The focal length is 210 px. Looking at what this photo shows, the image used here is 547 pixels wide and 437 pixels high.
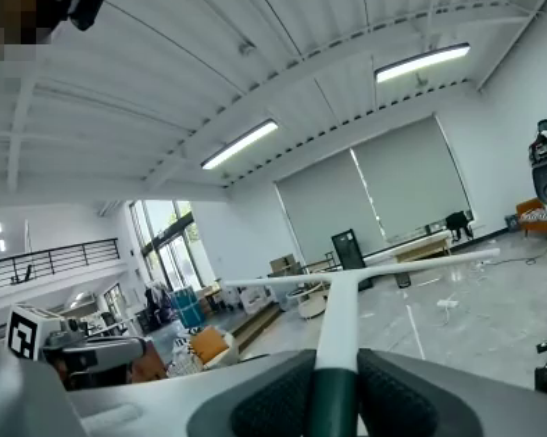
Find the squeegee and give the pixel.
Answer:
(340,301)

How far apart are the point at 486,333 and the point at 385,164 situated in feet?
11.555

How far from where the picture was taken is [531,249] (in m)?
1.435

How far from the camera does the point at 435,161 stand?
3.249 meters

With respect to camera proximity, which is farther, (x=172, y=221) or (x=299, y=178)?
(x=172, y=221)

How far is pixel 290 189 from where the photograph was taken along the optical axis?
4714 millimetres

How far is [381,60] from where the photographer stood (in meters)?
2.215

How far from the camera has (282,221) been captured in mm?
4741

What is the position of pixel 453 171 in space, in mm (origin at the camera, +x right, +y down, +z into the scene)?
(3349, -1052, 3077)

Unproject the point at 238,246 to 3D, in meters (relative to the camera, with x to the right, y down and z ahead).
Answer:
(-0.888, 0.676, 5.333)

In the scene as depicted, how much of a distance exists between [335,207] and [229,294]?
315.0 cm

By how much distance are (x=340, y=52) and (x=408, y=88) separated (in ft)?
6.487

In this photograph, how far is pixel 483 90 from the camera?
2.453 meters

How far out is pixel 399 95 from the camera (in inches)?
122.41

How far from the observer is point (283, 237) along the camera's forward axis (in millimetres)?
4746

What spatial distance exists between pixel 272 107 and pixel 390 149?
2.421 metres

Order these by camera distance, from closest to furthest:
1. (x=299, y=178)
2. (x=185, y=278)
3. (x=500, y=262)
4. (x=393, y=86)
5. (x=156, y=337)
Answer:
1. (x=500, y=262)
2. (x=393, y=86)
3. (x=299, y=178)
4. (x=156, y=337)
5. (x=185, y=278)

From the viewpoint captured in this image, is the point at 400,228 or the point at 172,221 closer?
the point at 400,228
